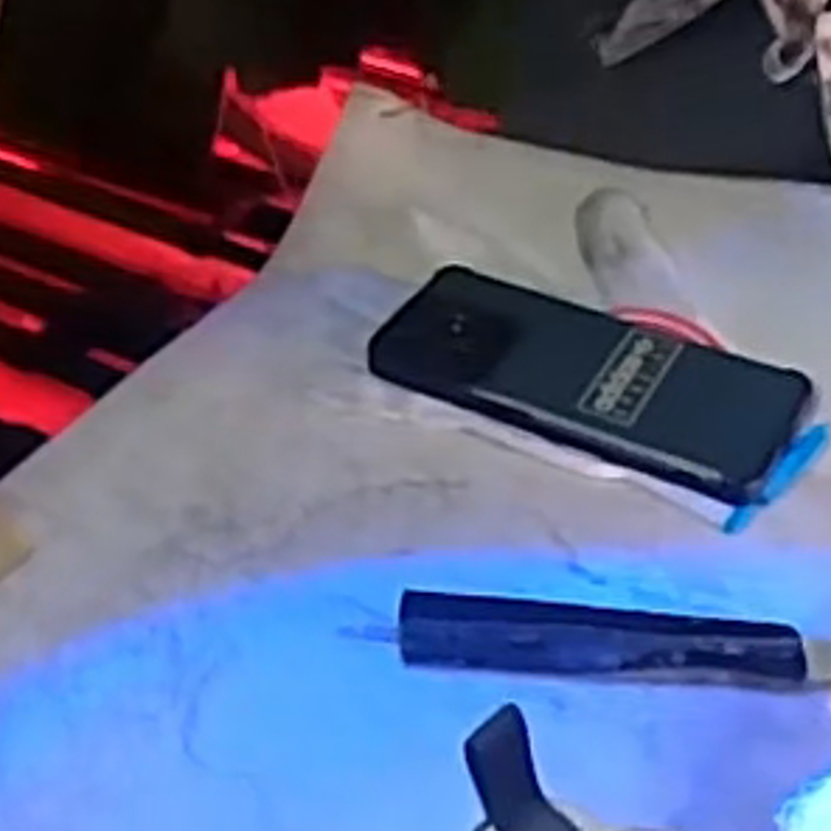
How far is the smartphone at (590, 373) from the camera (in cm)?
63.3
